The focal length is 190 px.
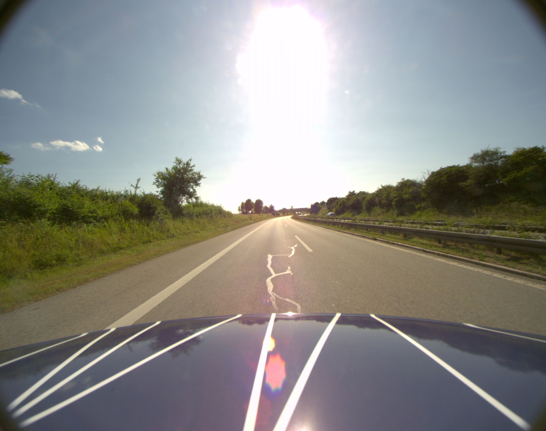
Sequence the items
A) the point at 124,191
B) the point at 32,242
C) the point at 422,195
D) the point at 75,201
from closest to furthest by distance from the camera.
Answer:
the point at 32,242, the point at 75,201, the point at 124,191, the point at 422,195

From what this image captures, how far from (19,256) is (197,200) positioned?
19.0 metres

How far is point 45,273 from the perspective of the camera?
274 inches

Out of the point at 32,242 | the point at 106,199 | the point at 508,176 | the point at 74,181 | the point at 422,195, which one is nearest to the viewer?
the point at 32,242

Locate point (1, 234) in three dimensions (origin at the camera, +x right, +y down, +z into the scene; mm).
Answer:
(-9908, 601, 6963)

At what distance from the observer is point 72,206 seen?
10.3m

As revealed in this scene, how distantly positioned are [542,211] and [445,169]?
1469 cm

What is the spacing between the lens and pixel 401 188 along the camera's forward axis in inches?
1579

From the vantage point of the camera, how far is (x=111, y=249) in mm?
10146

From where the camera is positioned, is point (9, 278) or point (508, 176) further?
point (508, 176)

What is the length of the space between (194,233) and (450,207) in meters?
33.8

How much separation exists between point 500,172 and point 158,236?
34.0m

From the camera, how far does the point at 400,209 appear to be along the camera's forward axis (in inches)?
1401

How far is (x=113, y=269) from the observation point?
20.3ft

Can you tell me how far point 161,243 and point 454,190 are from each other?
36.5 m

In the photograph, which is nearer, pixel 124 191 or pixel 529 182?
pixel 124 191

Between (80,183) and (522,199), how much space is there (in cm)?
3729

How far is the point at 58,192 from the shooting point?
10.5 metres

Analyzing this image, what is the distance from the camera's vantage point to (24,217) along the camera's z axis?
8.01 m

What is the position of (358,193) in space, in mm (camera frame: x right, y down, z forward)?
(28279, -8019, 64241)

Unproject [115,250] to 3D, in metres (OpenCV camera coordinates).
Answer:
(-8.49, 1.74, 10.28)

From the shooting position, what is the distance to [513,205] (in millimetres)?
19341

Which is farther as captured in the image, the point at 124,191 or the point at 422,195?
the point at 422,195
